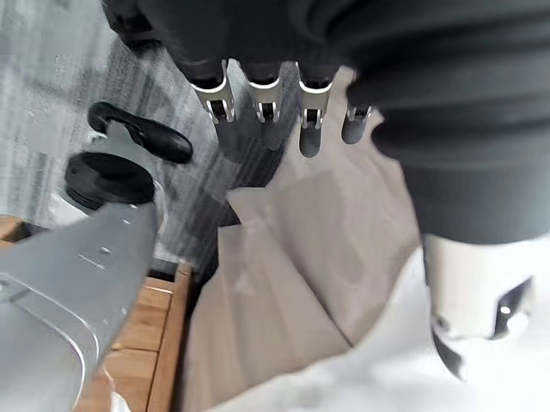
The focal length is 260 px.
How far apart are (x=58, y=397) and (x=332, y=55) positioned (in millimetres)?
246

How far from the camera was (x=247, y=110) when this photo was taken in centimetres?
64.8

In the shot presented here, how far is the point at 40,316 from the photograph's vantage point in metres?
0.173

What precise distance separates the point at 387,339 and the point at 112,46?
2.331 feet

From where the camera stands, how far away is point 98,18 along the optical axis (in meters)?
0.516

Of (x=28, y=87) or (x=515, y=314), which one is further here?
(x=28, y=87)

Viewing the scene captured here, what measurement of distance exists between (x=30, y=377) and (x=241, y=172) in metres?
0.608

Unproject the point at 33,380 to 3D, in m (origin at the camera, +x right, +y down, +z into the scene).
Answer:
(-0.150, 0.101, 0.155)

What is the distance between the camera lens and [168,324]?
619 mm

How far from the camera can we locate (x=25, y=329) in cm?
16.4

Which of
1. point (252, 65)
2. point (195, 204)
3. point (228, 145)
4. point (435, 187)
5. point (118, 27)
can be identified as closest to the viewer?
point (435, 187)

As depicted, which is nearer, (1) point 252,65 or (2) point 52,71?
(1) point 252,65

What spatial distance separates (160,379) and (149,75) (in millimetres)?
642

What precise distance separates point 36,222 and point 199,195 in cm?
42.7

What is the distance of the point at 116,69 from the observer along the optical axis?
0.567 m

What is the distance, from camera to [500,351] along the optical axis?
0.074m

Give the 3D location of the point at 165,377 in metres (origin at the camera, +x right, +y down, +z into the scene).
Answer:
(-0.232, 0.324, 0.518)

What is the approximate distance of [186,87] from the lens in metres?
0.602

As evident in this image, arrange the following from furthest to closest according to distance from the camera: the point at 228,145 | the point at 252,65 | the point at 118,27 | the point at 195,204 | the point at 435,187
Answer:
the point at 195,204, the point at 118,27, the point at 228,145, the point at 252,65, the point at 435,187

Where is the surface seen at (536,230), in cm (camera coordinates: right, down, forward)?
(5.5, 0.4, 5.6)

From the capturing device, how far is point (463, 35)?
0.138 ft

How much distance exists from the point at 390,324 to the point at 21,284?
266 millimetres

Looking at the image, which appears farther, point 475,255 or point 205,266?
point 205,266
